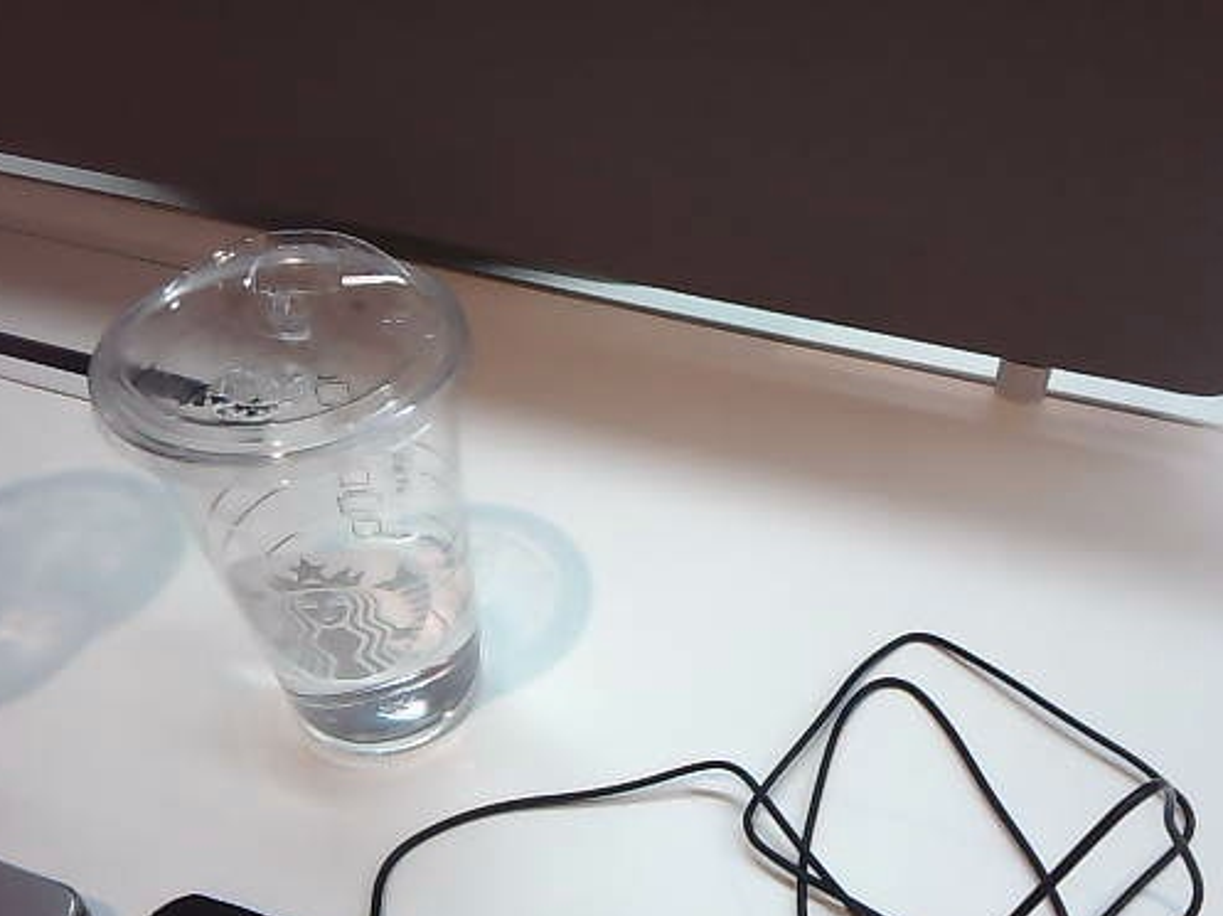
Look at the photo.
1. What's the real length of the taller logo cup at column 323, row 493, longest dimension in m? Tell me briefly.
I'd guess 0.148 meters.
2. I'm about to grab the taller logo cup at column 323, row 493. How wide is it in m? Tell me briefly.
Something like 0.080 meters.
